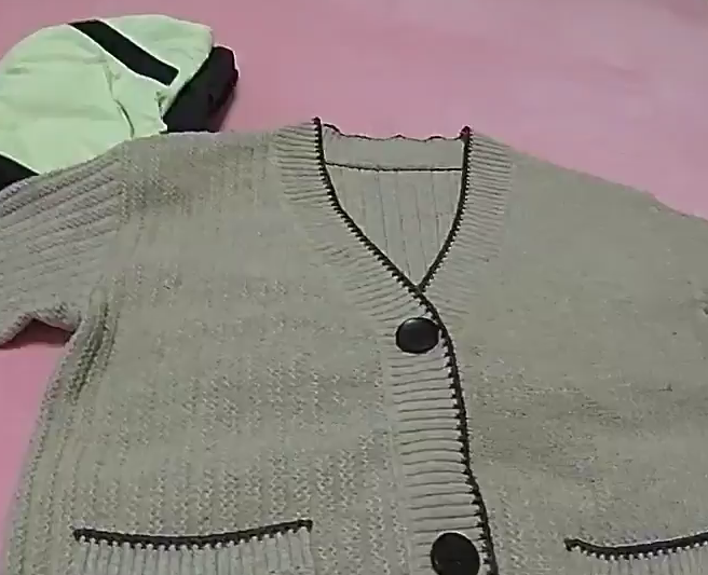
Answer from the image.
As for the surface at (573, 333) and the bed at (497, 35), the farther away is the bed at (497, 35).
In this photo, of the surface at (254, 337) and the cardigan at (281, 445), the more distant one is the surface at (254, 337).
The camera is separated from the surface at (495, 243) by 539 mm.
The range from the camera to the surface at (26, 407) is 400 mm.
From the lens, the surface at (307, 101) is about 717 mm away.
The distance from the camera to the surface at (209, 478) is 357 mm.
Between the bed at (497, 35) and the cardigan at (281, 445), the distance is 750 mm.
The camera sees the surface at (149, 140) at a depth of 562 mm.
